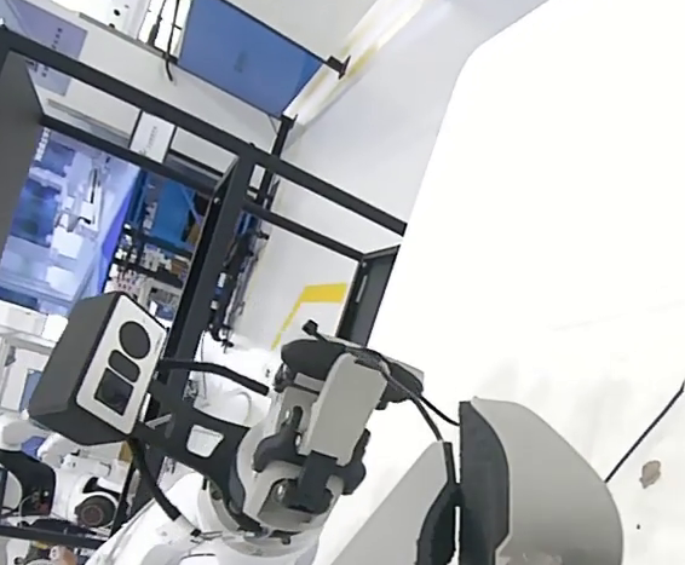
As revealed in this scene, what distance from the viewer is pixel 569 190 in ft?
1.32

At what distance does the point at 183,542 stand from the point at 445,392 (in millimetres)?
211

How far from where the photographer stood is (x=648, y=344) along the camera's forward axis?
282 mm

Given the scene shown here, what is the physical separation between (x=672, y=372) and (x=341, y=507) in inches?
15.06

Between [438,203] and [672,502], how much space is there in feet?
1.32

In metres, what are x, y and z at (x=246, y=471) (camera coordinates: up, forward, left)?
(-0.092, 0.295, 0.050)

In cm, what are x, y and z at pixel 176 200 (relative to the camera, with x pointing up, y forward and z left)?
(30.9, 254.0, 64.0)

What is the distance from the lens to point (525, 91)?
1.690ft

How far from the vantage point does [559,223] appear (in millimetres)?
397

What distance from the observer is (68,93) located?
2.75 m

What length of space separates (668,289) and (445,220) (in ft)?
0.96

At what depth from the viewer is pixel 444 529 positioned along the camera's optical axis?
9.6cm

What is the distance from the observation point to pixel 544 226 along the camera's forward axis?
0.41 m

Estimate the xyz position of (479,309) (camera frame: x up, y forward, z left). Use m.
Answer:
(-0.018, 0.452, -0.102)

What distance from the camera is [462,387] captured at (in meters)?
0.43

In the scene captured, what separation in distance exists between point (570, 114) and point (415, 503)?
16.07 inches

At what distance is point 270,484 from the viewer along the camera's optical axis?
0.26 m

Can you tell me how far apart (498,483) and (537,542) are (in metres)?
0.01
